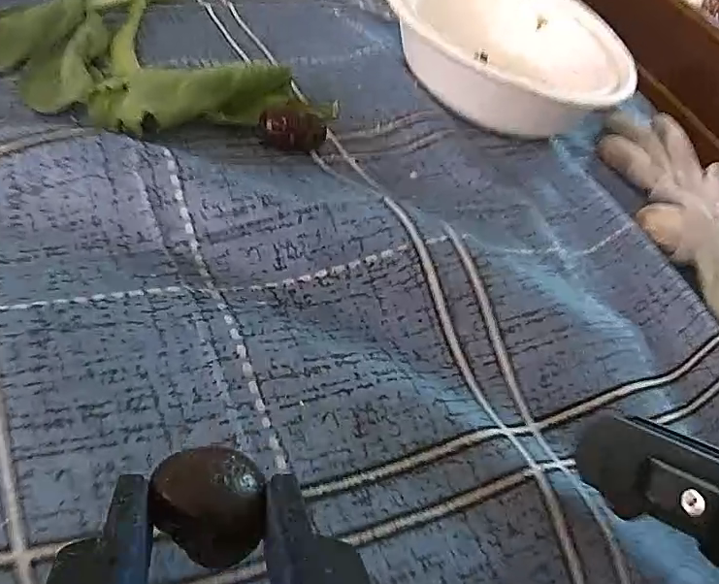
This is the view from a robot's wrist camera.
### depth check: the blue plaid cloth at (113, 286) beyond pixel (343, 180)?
no

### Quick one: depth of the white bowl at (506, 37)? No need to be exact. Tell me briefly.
About 0.35 metres from the camera.

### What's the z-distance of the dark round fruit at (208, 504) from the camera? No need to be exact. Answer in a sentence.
It's about 0.11 metres away.

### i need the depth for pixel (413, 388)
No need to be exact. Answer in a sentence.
Pixel (413, 388) sits about 0.17 metres away.

